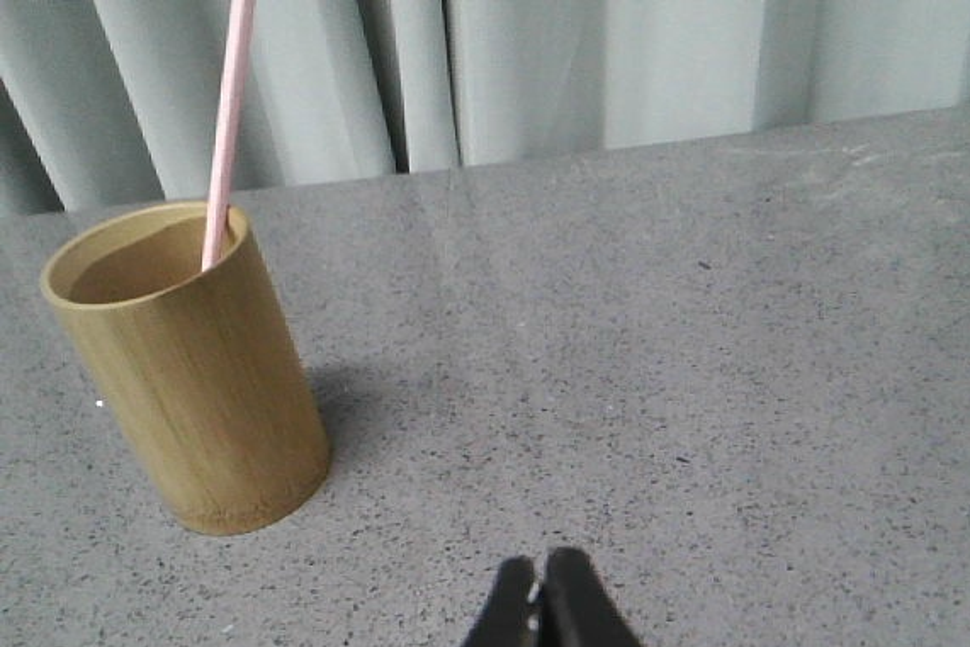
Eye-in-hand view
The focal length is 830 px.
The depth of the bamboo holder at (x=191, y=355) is 13 inches.
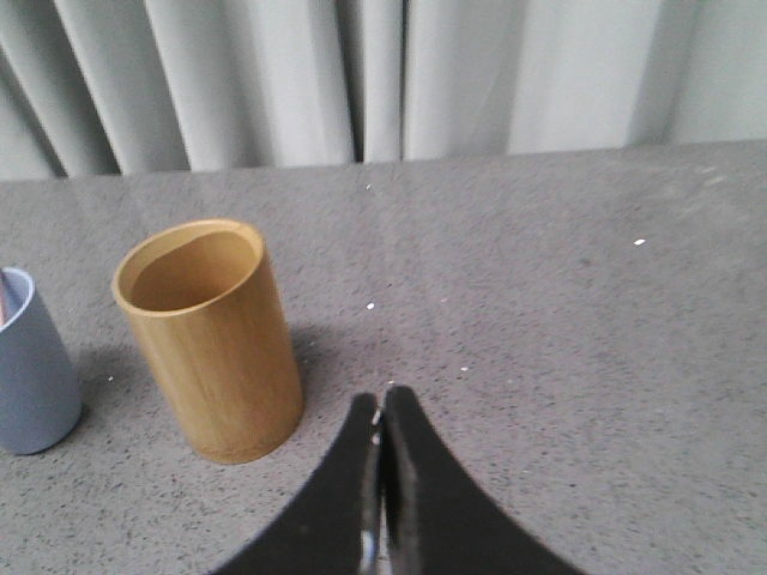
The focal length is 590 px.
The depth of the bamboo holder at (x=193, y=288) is 14 inches.
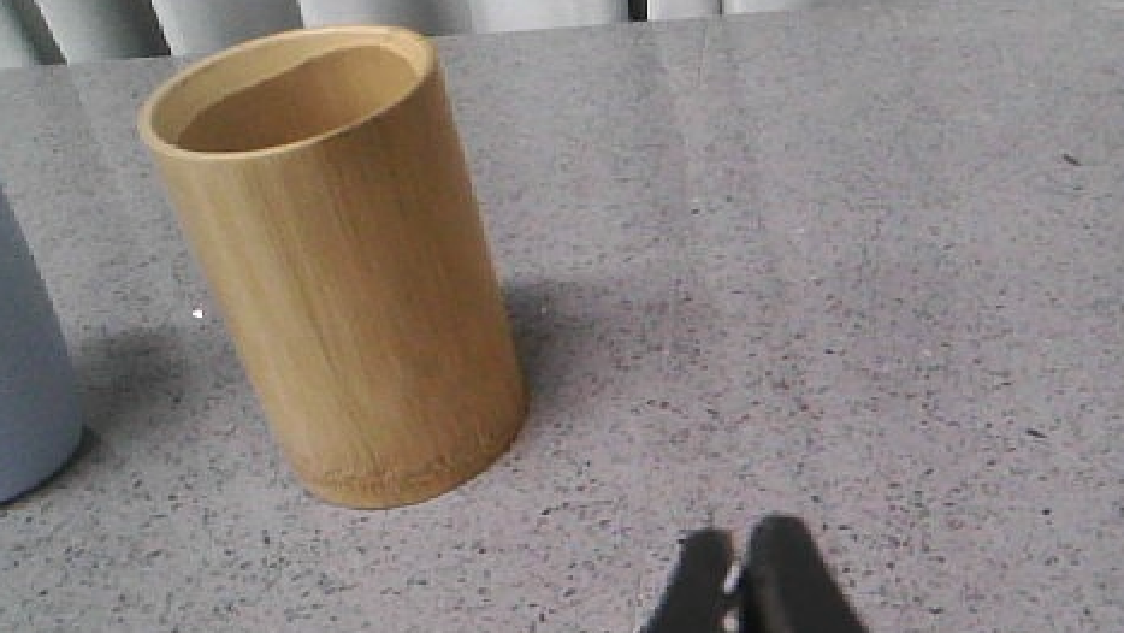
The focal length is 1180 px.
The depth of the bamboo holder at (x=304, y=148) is 12 inches.
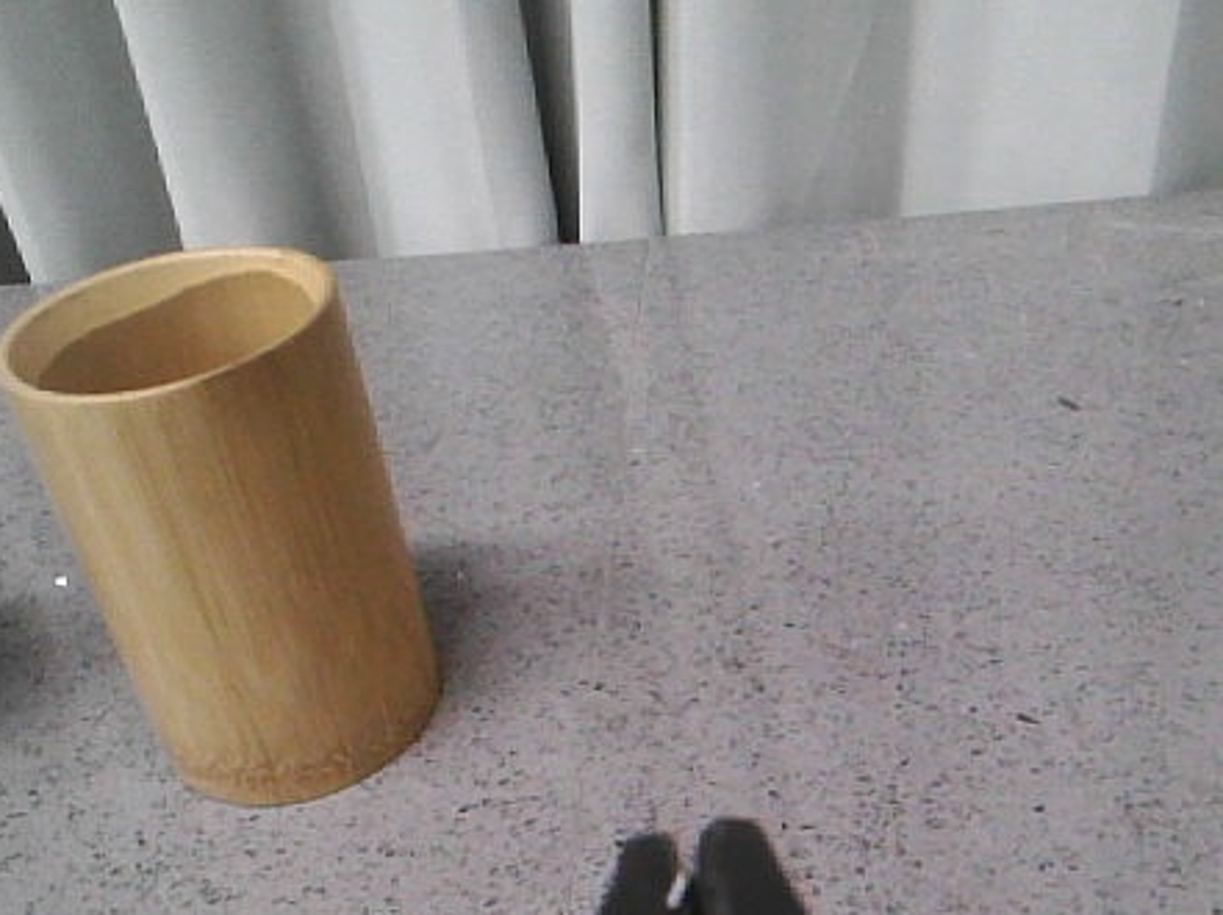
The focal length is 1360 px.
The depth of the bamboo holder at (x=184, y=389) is 12 inches.
